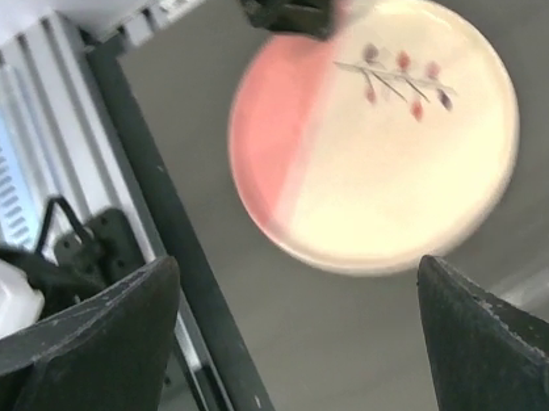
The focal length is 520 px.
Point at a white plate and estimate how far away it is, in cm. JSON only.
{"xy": [373, 137], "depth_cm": 37.6}
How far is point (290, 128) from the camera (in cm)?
39.6
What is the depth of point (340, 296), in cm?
37.1
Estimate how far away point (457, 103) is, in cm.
36.3
